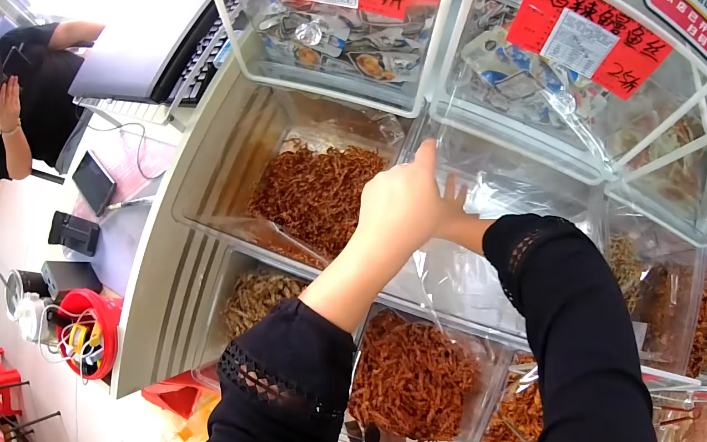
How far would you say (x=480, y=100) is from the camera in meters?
0.485

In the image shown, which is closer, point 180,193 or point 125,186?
point 180,193

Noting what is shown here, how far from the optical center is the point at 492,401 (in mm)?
574

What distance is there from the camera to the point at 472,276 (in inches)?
20.98

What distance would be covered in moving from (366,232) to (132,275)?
354mm

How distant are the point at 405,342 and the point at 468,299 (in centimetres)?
20.1

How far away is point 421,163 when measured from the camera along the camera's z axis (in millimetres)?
297

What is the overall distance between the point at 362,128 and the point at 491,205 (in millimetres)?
281

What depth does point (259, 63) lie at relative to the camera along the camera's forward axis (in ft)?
1.733

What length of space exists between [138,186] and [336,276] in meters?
0.483

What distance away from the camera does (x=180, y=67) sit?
1.261ft

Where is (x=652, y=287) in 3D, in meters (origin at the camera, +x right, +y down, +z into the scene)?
(0.647, 0.127, 0.524)

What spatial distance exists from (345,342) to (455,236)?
0.290 metres

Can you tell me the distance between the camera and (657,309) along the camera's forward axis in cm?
49.9

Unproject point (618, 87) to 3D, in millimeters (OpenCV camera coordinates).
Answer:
(281, -159, 272)

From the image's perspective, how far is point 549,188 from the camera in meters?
0.521

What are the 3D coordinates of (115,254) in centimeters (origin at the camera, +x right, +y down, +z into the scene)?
(-44.3, 4.8, 52.1)

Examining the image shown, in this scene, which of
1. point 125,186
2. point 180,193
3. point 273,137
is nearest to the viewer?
point 180,193

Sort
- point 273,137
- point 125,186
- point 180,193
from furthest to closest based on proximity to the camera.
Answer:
point 273,137 > point 125,186 > point 180,193

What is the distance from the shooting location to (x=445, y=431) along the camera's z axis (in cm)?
59.3

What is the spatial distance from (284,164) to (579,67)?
55.5 centimetres

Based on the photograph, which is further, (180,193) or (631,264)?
(631,264)
